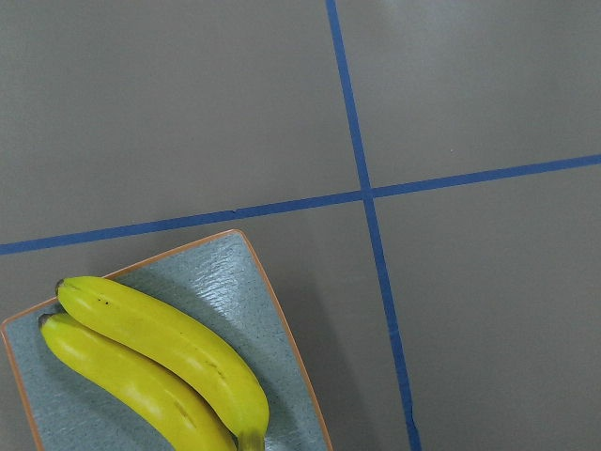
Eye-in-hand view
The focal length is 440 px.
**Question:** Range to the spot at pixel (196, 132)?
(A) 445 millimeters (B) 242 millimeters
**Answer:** A

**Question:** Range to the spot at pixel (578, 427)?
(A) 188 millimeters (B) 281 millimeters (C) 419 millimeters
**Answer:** C

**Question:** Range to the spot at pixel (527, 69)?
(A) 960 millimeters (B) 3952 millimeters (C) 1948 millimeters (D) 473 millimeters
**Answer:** D

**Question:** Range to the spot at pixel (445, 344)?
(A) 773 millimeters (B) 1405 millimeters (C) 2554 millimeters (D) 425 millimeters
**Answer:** D

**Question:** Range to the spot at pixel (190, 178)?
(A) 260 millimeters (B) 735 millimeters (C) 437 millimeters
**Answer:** C

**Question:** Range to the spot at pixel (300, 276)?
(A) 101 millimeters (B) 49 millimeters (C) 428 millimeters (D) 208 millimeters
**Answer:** C

